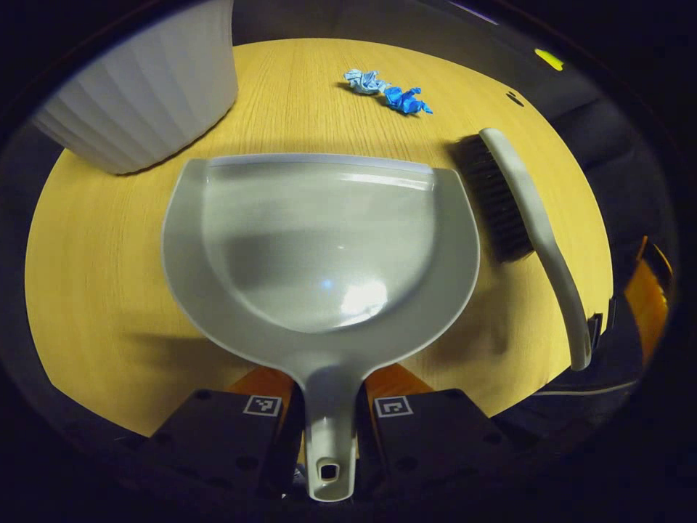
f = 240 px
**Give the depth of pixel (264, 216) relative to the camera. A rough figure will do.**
0.15 meters

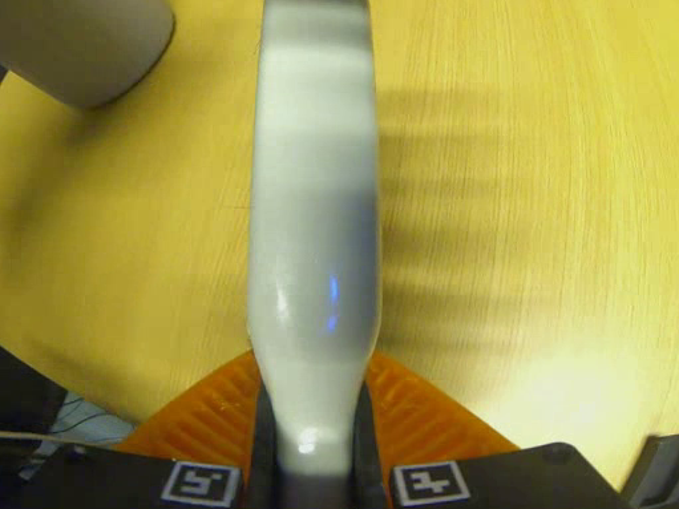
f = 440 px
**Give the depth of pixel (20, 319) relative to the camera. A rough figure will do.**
0.34 meters

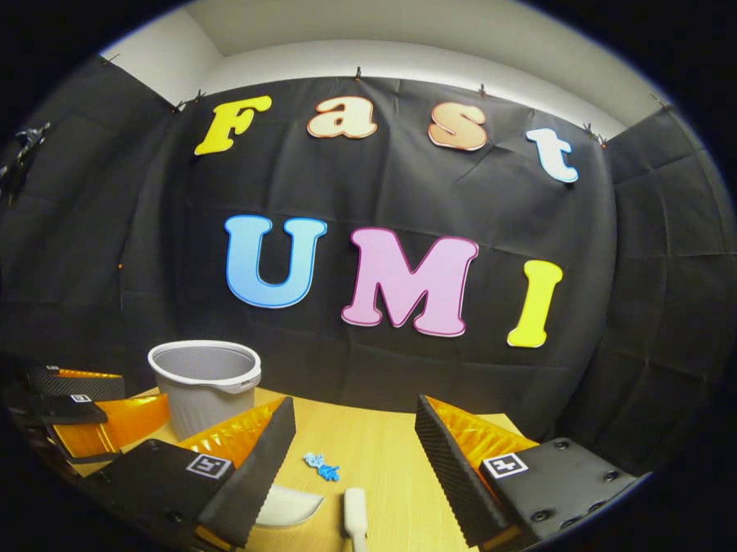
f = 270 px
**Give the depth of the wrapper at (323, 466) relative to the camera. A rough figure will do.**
0.36 meters

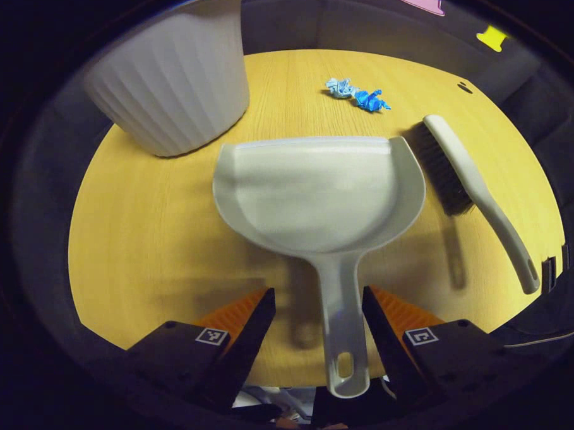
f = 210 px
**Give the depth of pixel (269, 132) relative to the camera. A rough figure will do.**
0.23 meters

